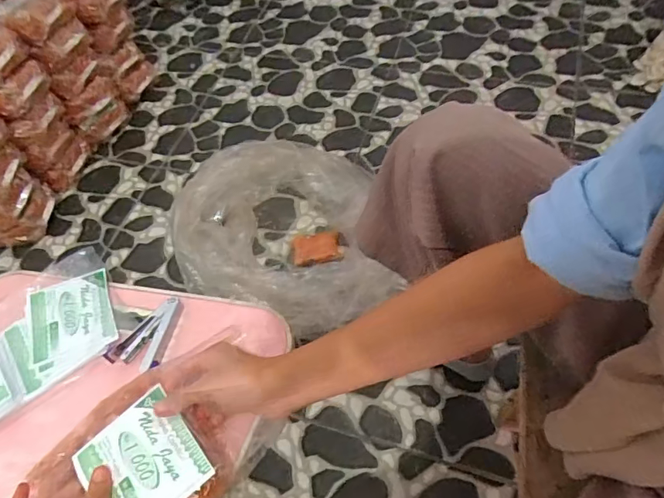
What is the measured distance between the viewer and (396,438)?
65.4 centimetres

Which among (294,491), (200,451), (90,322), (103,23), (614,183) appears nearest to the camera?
(614,183)

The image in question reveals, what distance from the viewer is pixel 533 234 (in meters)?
0.324

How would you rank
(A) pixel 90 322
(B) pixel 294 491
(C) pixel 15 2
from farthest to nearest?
(C) pixel 15 2 → (B) pixel 294 491 → (A) pixel 90 322

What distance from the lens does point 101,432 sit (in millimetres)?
395

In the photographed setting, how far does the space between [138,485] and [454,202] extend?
349 millimetres

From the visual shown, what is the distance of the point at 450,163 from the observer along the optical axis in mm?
401

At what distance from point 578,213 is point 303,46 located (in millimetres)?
942

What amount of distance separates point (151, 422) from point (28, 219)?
2.081ft

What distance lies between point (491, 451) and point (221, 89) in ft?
2.898

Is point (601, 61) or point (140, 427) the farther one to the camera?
point (601, 61)

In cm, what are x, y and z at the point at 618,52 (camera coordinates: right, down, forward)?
(55.9, -38.2, 93.7)

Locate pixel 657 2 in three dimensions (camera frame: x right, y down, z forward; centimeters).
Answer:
(65.7, -49.8, 97.5)

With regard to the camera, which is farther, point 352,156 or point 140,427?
point 352,156

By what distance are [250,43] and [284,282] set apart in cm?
68.2

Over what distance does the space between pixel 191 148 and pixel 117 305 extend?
21.10 inches

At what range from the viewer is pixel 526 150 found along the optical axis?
1.340 feet

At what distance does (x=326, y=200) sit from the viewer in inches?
32.43

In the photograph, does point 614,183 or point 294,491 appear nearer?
point 614,183

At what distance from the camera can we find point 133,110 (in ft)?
3.353

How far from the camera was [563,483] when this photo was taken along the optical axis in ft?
1.546

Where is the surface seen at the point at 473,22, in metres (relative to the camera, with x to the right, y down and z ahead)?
(0.310, -0.498, 1.046)

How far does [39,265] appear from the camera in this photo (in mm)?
849
